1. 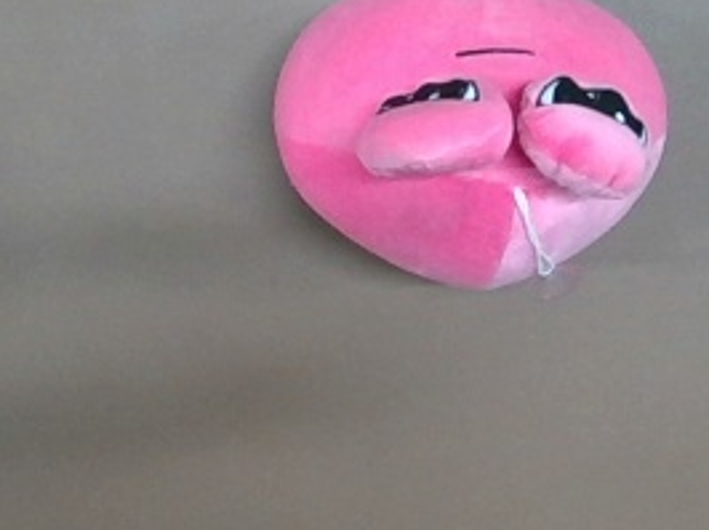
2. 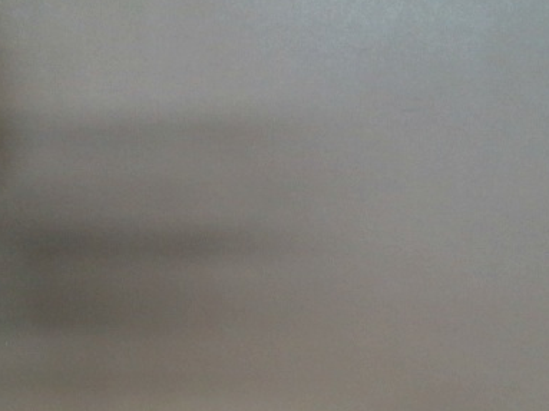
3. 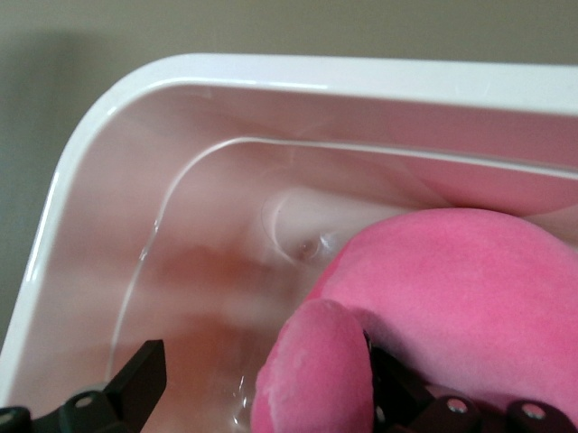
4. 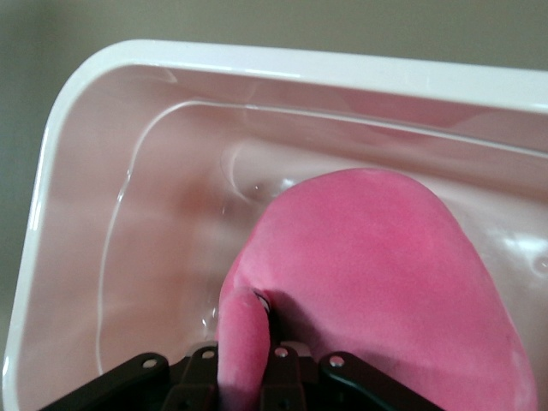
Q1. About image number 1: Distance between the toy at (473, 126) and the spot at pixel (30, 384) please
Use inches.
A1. 13.8 in.

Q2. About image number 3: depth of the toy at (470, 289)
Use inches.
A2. 5.0 in.

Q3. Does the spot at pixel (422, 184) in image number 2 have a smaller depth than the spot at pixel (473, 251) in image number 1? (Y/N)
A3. N.

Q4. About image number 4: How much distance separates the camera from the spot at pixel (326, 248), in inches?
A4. 5.8 in.

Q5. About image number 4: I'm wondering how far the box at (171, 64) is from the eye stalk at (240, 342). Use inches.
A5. 4.3 in.

